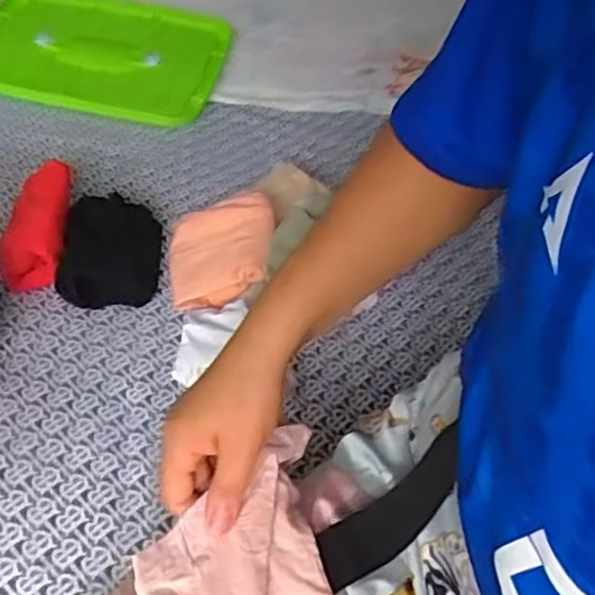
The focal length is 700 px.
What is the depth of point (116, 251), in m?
0.648
